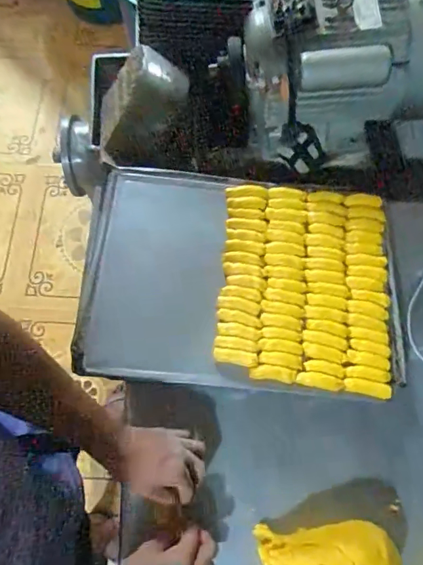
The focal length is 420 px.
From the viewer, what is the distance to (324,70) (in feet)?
2.195

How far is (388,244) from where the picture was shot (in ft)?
2.253

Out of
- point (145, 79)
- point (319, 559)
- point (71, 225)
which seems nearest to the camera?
point (319, 559)

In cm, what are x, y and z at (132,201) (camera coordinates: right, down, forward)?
(-12.8, -13.1, 68.6)

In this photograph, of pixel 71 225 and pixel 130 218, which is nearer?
pixel 130 218

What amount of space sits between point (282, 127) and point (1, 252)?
1181 millimetres

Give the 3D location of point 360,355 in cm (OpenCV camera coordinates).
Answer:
(21.8, 10.6, 62.2)

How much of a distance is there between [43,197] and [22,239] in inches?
7.17

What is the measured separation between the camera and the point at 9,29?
5.898 feet

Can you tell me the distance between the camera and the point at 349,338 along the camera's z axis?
629mm

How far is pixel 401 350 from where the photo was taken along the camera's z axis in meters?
0.660

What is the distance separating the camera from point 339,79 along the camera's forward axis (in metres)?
0.680

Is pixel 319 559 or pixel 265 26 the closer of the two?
pixel 319 559

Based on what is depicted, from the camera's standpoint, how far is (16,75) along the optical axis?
1.776m

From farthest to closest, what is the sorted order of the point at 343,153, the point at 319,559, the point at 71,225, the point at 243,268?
the point at 71,225 → the point at 343,153 → the point at 243,268 → the point at 319,559

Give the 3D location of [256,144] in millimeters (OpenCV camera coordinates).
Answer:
(86, -264, 811)

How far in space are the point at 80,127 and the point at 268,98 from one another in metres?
0.445

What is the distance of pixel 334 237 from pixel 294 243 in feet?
0.220

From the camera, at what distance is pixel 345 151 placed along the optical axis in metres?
0.817

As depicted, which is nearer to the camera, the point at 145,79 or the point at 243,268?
the point at 243,268

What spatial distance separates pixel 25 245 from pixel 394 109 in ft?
4.247

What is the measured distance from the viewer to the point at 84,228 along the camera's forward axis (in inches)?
61.28

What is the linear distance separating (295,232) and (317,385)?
0.240 m
